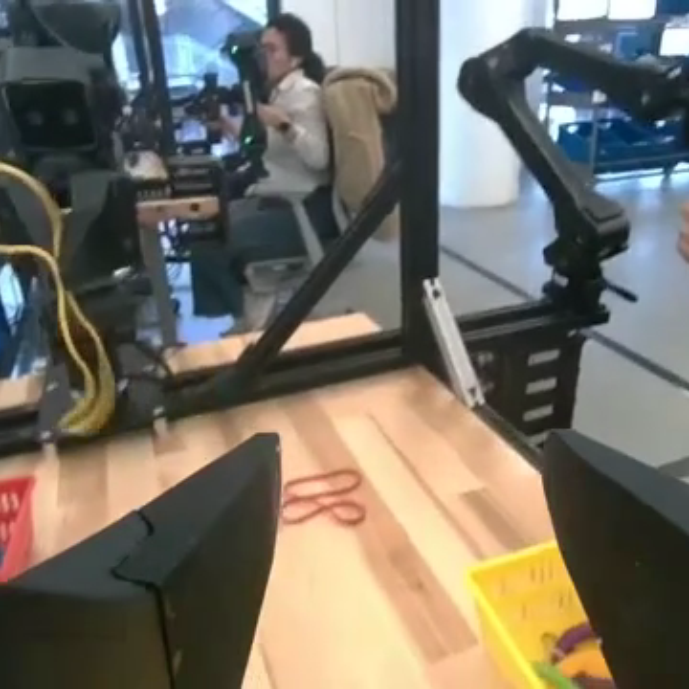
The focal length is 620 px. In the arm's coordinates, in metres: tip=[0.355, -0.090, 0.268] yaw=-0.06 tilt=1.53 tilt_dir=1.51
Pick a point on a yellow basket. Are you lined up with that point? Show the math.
Yellow basket: at (519, 584)
Spot straight below the gripper: below the image
Error right in the image: about 0.074 m
Error up in the image: about 0.213 m
Image right, in the arm's axes = (cos(yaw), sin(yaw)) = (cos(-0.06), sin(-0.06)) = (0.998, -0.060)
Image up, in the arm's axes = (-sin(yaw), cos(yaw)) = (0.060, 0.998)
Move = error right * image right + error up * image up = 0.074 * (0.998, -0.060) + 0.213 * (0.060, 0.998) = (0.087, 0.208) m
Target = tip + move = (0.355, -0.090) + (0.087, 0.208) = (0.442, 0.118) m
Distance to move = sqrt(0.087^2 + 0.208^2) = 0.225 m
Lined up (within 0.02 m)? 0.225 >= 0.02, so no
